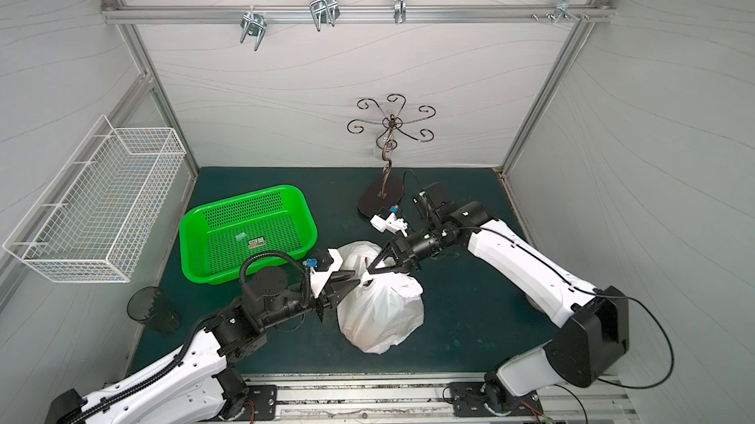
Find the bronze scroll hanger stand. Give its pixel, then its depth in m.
(382, 196), 1.131 m
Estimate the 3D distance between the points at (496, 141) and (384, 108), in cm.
49.1
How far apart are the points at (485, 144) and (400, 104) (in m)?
0.429
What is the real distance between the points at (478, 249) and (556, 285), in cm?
12.2
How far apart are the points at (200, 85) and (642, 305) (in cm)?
110.8
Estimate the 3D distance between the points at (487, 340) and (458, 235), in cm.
43.8
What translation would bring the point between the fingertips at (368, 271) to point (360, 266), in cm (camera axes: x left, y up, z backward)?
1.4, 0.5, -3.0
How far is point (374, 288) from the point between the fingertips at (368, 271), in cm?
3.7
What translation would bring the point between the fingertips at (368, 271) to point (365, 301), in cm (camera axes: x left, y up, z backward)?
0.7, -6.2, 0.3
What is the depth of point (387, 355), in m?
0.813
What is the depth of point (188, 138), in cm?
115.1
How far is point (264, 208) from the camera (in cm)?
107.5
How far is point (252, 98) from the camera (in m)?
1.031
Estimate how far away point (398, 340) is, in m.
0.827
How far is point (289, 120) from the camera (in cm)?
109.6
